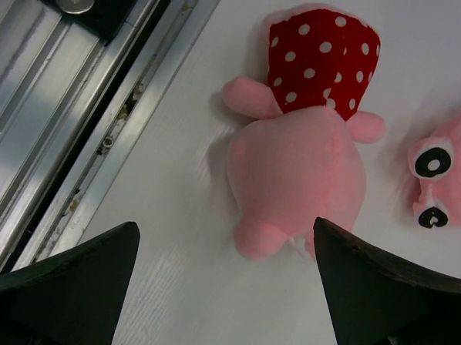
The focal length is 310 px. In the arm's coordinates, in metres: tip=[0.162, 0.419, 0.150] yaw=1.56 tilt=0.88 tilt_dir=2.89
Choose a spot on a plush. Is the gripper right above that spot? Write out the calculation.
Plush: at (297, 169)
Where the gripper would land: (191, 205)
Gap right in the picture ≈ 0.056 m
Gap up in the picture ≈ 0.029 m
Picture right, in the arm's axes = (cos(yaw), sin(yaw)) = (cos(1.56), sin(1.56)) = (0.011, 1.000)
Picture up, in the arm's axes = (-sin(yaw), cos(yaw)) = (-1.000, 0.011)
Move = gap right × picture right + gap up × picture up = 0.056 × (0.011, 1.000) + 0.029 × (-1.000, 0.011) = (-0.028, 0.056) m
Target = tip + move = (0.162, 0.419) + (-0.028, 0.056) = (0.134, 0.475) m
Distance to move = √((-0.028)² + 0.056²) = 0.063 m
Lined up (within 0.02 m)? 0.063 ≥ 0.02, so no
